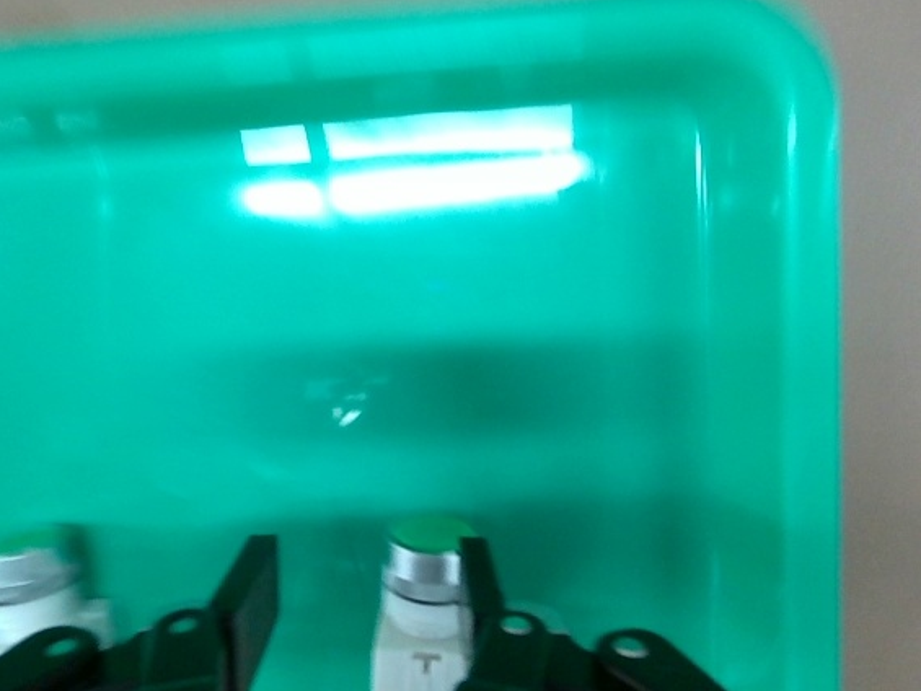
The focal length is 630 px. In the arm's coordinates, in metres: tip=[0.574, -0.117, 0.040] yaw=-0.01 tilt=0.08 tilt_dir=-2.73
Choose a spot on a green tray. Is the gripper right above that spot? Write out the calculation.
Green tray: pixel (760, 344)
Spot straight below the gripper: (384, 506)
Gap right in the picture ≈ 0.110 m
Gap up in the picture ≈ 0.054 m
Picture right, in the arm's axes = (cos(yaw), sin(yaw)) = (cos(-0.01), sin(-0.01)) = (1.000, -0.010)
Picture up, in the arm's axes = (-sin(yaw), cos(yaw)) = (0.010, 1.000)
Move = gap right · picture right + gap up · picture up = 0.110 · (1.000, -0.010) + 0.054 · (0.010, 1.000) = (0.111, 0.053) m
Target = tip + move = (0.574, -0.117) + (0.111, 0.053) = (0.685, -0.064) m
Length of the move = √(0.111² + 0.053²) = 0.123 m
Lined up (within 0.02 m)? 0.123 ≥ 0.02, so no
